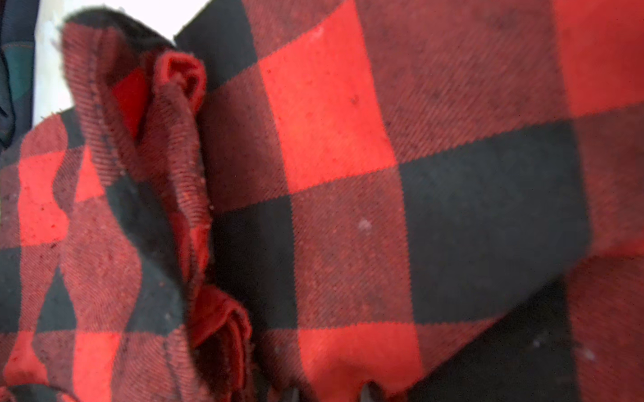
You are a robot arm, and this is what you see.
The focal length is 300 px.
How far is the point at [295, 377] from where the picture was taken? 0.085m
Work out how far the point at [295, 377] is from the point at [469, 34]. 0.093m
What distance is the point at [17, 233] from the camera at? 0.141m
